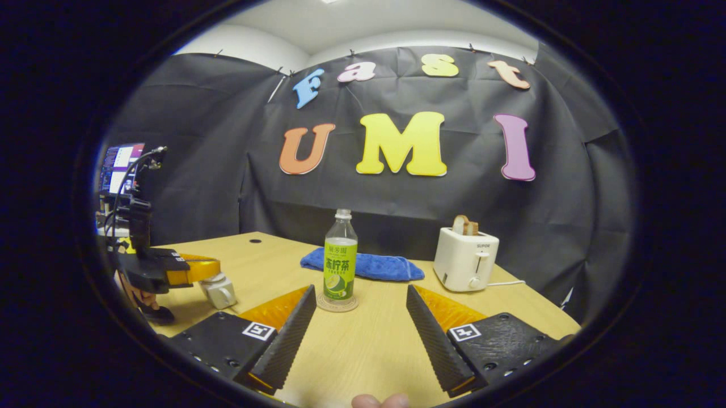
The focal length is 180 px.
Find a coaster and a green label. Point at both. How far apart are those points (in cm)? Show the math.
Coaster: pixel (329, 306), depth ≈ 30.8 cm
Green label: pixel (338, 262), depth ≈ 31.5 cm
Offset across the image ≈ 11.3 cm
Depth offset = 31.5 - 30.8 = 0.7 cm
Total distance = sqrt(offset across the image^2 + depth offset^2) = sqrt(11.3^2 + 0.7^2) = 11.3 cm
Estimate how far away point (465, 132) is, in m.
0.57
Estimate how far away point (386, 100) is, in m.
0.71
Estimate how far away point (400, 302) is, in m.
0.35
